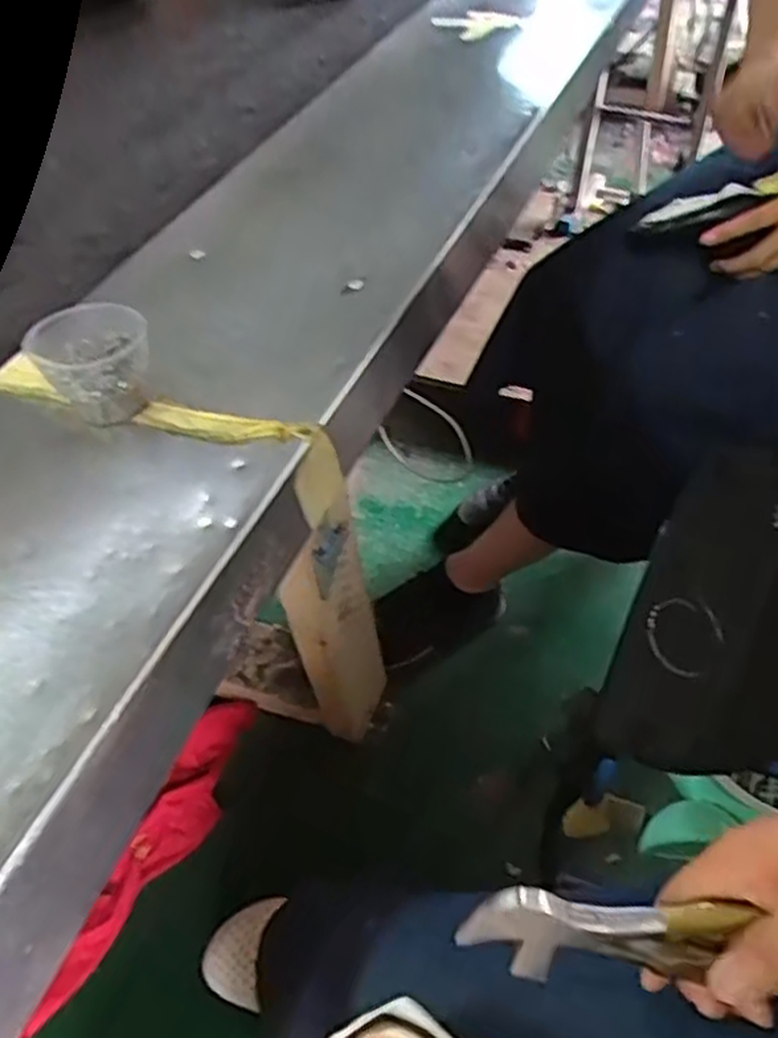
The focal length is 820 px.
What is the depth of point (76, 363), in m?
0.46
